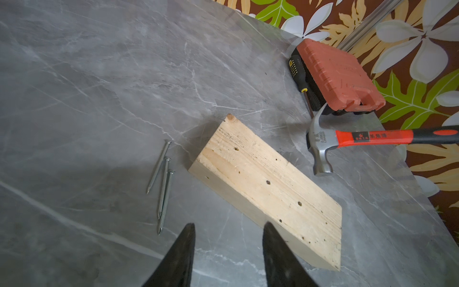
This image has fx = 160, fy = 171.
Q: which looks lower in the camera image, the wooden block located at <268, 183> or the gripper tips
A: the gripper tips
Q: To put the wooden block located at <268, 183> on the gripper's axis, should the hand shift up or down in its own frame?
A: down
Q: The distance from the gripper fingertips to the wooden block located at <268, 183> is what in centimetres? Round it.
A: 10 cm
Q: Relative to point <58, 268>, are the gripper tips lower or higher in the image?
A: higher
